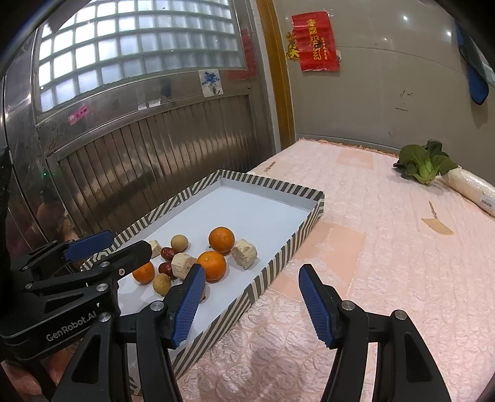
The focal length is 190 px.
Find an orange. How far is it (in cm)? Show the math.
Location: (213, 263)
Edges: (206, 251), (220, 278)
Size in the image = √((220 − 206)² + (278 − 251)²) = 30 px
Physical size ≈ 3.4 cm
Distance = focal length × physical size / size in the image = 190 × 3.4 / 30 = 21.5 cm
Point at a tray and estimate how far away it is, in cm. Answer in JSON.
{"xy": [274, 214], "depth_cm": 29.8}
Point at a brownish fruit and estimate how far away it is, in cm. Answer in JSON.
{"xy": [220, 239], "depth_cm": 22.9}
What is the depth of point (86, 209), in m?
0.285
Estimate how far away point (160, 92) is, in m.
0.333
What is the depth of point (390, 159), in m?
0.426
